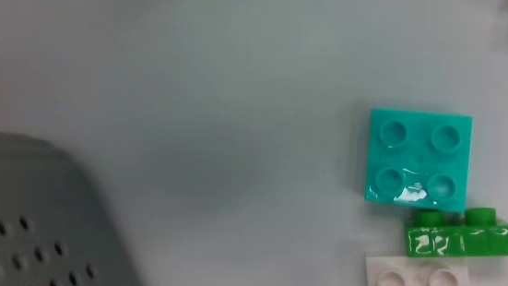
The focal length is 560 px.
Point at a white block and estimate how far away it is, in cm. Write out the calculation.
Position in the image: (398, 280)
Edge pixels: (367, 281), (467, 281)
Apparent span = 467 - 367 = 100 px
Physical span ≈ 3.0 cm
Depth = focal length * physical span / apparent span = 560 * 3.0 / 100 = 16.8 cm
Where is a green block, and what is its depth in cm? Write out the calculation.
Position in the image: (478, 233)
Edge pixels: (460, 216), (461, 256)
Apparent span = sqrt((461 - 460)^2 + (256 - 216)^2) = 40 px
Physical span ≈ 1.3 cm
Depth = focal length * physical span / apparent span = 560 * 1.3 / 40 = 18.2 cm
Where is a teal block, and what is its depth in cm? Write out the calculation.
Position in the image: (419, 150)
Edge pixels: (414, 206), (422, 112)
Apparent span = sqrt((422 - 414)^2 + (206 - 112)^2) = 94 px
Physical span ≈ 3.0 cm
Depth = focal length * physical span / apparent span = 560 * 3.0 / 94 = 17.9 cm
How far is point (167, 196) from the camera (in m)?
0.211
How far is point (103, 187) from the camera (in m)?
0.218
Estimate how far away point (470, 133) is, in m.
0.178
